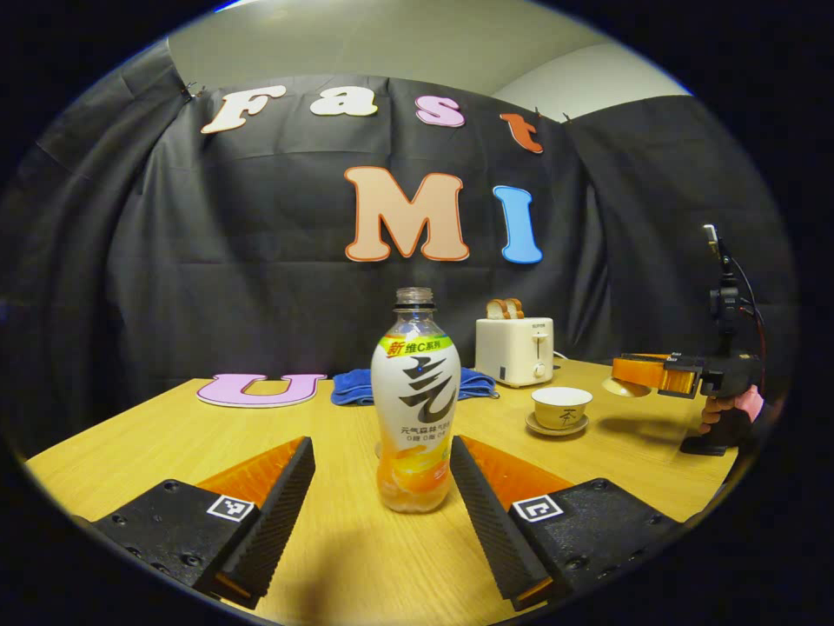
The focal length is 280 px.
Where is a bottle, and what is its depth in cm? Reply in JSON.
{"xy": [413, 366], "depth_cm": 15.9}
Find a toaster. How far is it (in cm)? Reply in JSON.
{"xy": [513, 346], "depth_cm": 61.3}
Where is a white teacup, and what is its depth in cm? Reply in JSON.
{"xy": [560, 401], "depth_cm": 32.1}
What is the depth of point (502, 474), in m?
0.10
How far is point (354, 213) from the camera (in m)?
0.75
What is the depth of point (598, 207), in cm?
89.4
